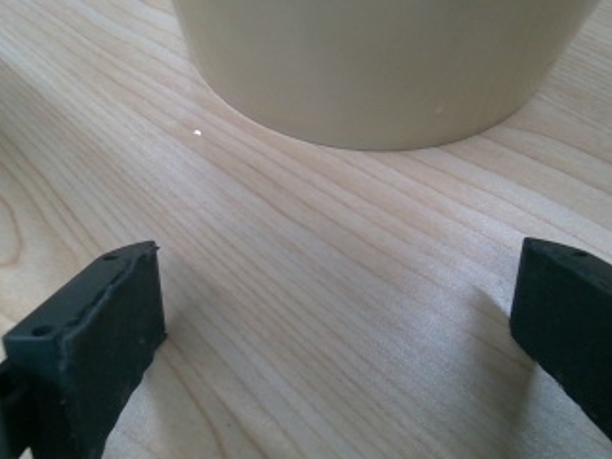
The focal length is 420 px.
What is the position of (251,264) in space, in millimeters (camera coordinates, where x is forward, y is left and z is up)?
(107, 14, -9)

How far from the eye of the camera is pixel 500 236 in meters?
0.11

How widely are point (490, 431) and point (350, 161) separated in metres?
0.08

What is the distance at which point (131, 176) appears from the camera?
120 mm

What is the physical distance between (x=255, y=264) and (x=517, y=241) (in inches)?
2.74

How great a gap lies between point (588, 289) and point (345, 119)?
7.0 cm

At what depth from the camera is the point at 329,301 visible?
103mm

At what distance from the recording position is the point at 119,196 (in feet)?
0.38

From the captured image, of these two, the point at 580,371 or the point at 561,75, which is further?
the point at 561,75

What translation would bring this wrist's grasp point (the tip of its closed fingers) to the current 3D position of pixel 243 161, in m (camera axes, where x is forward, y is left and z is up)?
(0.010, 0.025, 0.027)

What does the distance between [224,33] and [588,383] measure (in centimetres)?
10.9

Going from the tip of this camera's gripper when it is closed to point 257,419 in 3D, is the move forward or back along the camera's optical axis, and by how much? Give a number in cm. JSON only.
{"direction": "back", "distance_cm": 2.3}

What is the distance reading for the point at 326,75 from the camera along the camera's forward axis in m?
0.10

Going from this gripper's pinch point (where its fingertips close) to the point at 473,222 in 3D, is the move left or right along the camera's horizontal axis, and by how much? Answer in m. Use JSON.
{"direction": "right", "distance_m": 0.038}

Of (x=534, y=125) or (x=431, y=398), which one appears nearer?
(x=431, y=398)

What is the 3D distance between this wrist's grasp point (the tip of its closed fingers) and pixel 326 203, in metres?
0.01

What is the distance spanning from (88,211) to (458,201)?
10.3 cm

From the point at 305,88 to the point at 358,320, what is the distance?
6.1 centimetres

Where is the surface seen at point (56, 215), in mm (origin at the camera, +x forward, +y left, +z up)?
(114, 69, 4)

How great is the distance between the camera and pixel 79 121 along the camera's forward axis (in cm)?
13.0

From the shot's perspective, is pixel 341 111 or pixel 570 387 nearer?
pixel 570 387

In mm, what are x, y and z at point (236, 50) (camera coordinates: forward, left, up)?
(110, 19, 47)

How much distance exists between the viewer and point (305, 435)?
89 millimetres

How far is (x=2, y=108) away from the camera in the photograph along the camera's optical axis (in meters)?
0.13

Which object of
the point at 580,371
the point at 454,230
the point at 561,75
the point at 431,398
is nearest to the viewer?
the point at 580,371

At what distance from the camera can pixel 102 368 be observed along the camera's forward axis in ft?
0.20

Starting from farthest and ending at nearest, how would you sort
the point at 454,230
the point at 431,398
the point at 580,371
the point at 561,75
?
1. the point at 561,75
2. the point at 454,230
3. the point at 431,398
4. the point at 580,371
